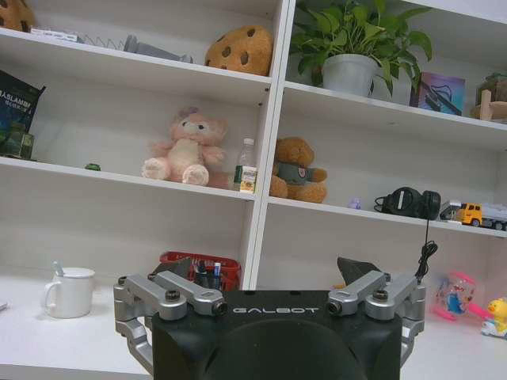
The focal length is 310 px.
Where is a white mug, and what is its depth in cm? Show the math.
Pixel: (66, 291)
Edge pixels: (66, 318), (71, 267)
Apparent span = √((71 - 66)² + (318 - 267)²) = 51 px
Real span ≈ 11.0 cm
Distance from the camera = focal length · real span / apparent span = 310 · 11.0 / 51 = 66.9 cm
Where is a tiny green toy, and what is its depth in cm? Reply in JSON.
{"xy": [93, 166], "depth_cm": 89.8}
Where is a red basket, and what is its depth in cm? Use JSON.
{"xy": [203, 273], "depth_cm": 82.6}
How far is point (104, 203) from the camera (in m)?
1.045
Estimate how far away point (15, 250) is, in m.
1.008
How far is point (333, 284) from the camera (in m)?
1.106
